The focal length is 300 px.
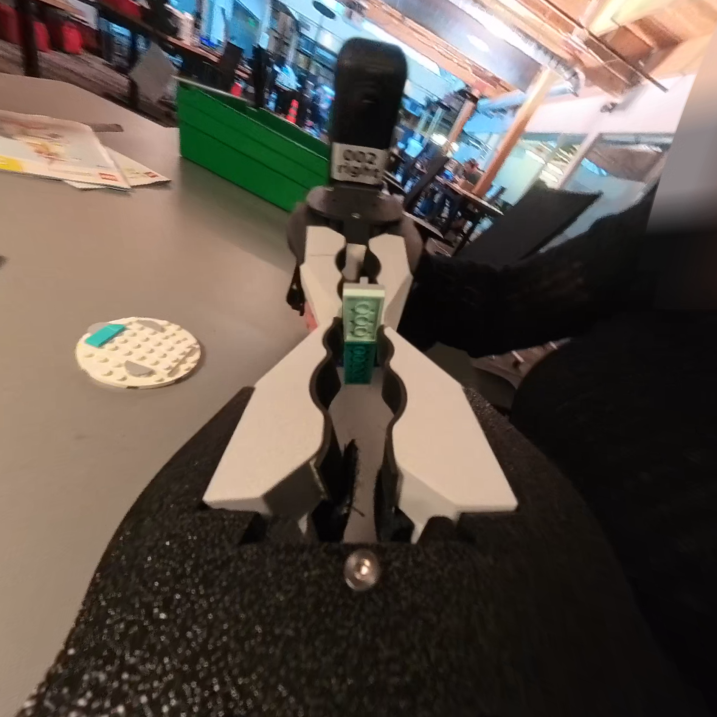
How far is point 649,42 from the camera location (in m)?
4.448

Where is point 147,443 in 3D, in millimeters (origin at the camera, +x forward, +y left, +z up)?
(159, 110, -45)

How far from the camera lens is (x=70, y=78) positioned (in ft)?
10.406

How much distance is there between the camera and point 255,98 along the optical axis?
1.872 meters

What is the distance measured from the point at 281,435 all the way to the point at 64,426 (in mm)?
144

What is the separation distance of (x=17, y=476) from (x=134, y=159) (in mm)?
476

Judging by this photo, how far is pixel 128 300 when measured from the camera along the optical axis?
0.747 feet

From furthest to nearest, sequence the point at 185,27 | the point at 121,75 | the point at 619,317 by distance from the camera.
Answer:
1. the point at 121,75
2. the point at 185,27
3. the point at 619,317

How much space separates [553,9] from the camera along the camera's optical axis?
401.3 cm

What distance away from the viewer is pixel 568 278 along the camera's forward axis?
31.4 cm

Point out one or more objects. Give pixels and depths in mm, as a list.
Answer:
- round white lego plate (139, 351): 192 mm
- teal tile (107, 333): 189 mm
- grey table (153, 250): 286 mm
- green bin (247, 137): 471 mm

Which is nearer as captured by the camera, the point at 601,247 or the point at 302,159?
the point at 601,247

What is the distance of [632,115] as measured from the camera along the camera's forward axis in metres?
4.639

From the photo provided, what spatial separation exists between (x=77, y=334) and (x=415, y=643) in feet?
0.789

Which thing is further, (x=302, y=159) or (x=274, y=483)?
(x=302, y=159)

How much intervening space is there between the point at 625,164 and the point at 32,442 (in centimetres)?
678.4

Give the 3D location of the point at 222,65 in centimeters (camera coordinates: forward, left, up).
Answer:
(349.2, 155.8, 335.5)

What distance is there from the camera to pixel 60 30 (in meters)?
3.662
